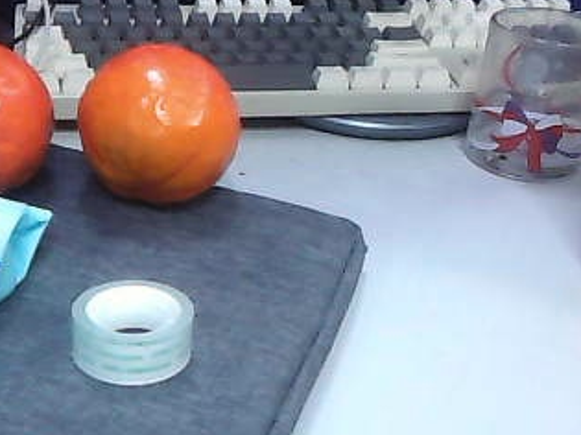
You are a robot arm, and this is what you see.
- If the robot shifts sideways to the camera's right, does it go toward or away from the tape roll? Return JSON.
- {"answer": "away from"}
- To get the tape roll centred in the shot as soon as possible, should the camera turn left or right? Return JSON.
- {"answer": "left"}
